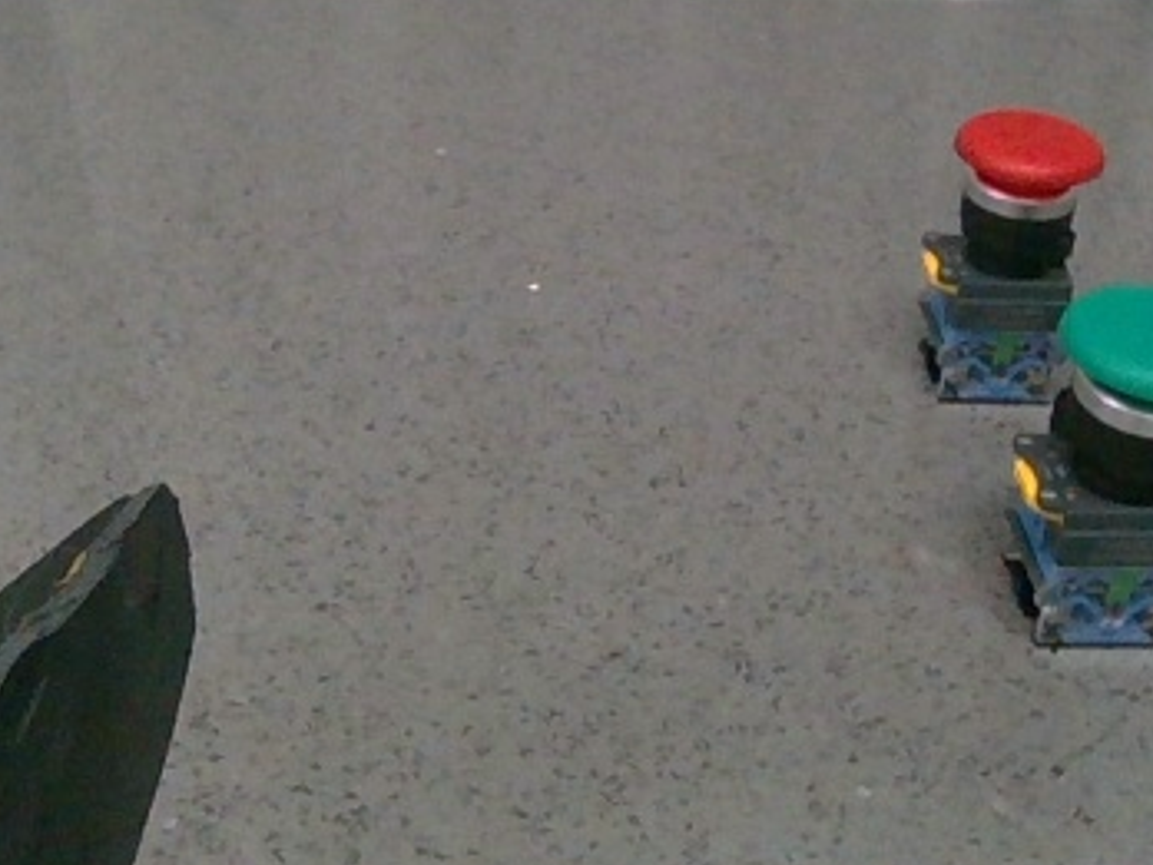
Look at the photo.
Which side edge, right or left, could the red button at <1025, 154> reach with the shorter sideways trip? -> right
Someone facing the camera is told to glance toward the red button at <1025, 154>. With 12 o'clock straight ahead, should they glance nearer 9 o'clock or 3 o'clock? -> 9 o'clock
